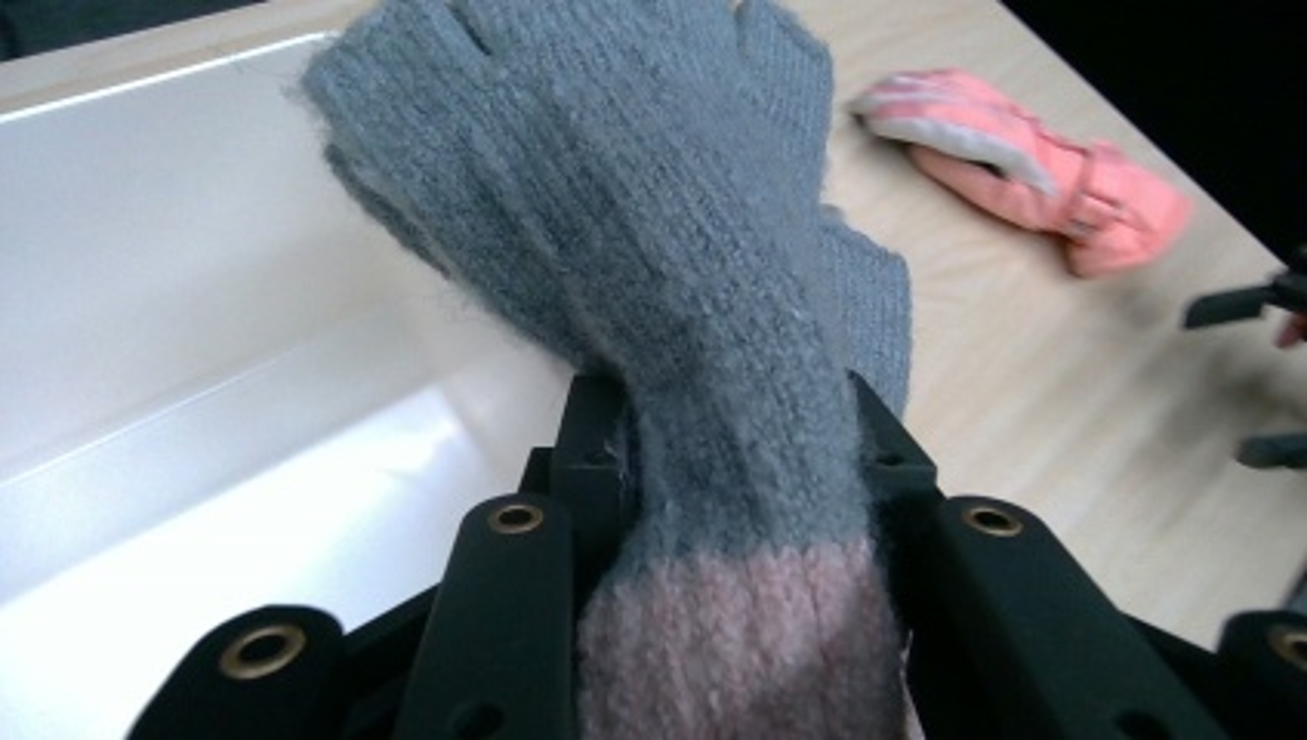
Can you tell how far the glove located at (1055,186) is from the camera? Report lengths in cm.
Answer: Close to 40.5 cm.
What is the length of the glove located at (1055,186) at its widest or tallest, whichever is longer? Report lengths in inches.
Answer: I'd put the glove located at (1055,186) at 7.7 in.
